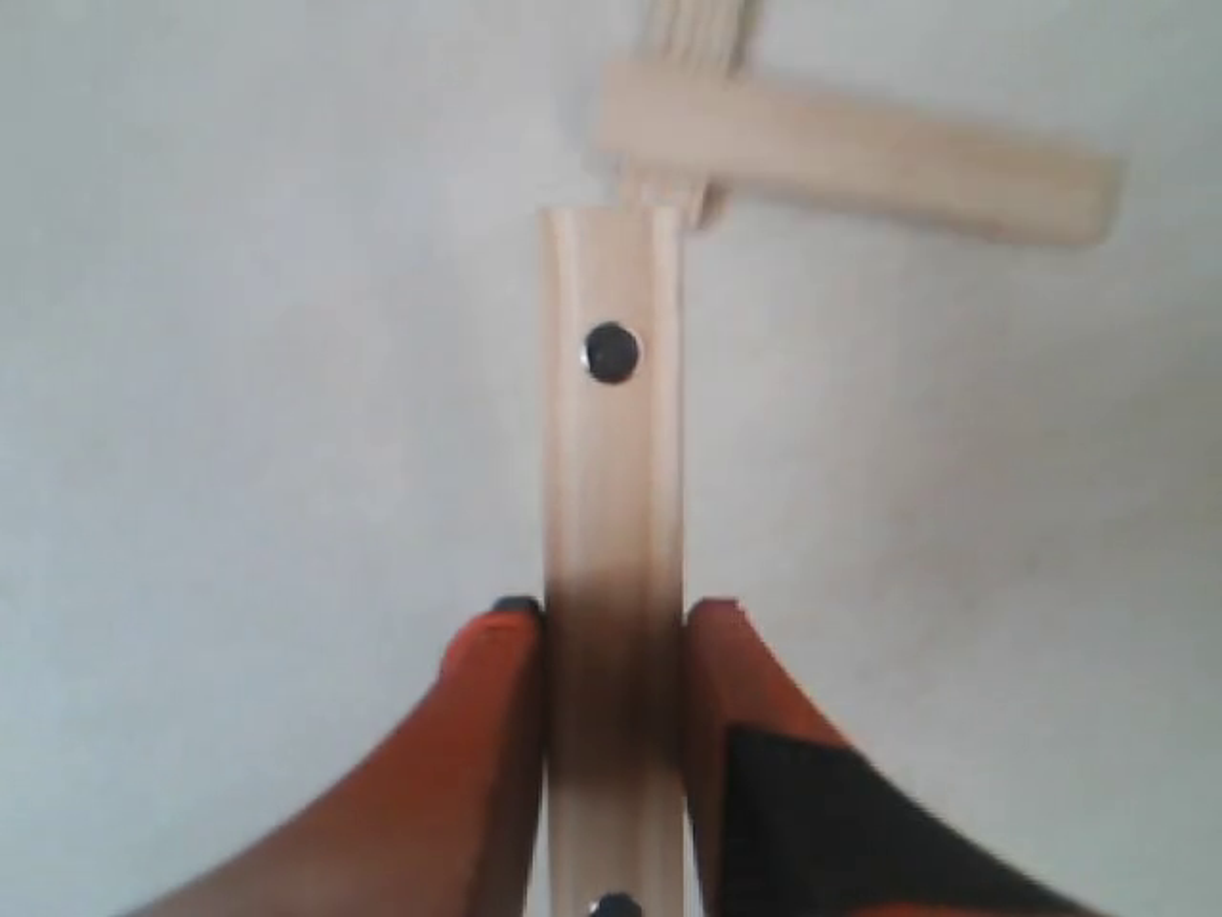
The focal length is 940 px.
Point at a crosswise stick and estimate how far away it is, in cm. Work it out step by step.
Pixel: (854, 170)
Endpoints: (602, 106), (1117, 200)
Size in pixels = sqrt((1117 - 602)^2 + (200 - 106)^2) = 524 px
True size: about 10.1 cm
Depth = focal length * true size / size in pixels = 940 * 10.1 / 524 = 18.1 cm
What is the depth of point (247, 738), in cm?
18.4
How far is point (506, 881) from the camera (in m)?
0.062
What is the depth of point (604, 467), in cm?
10.3
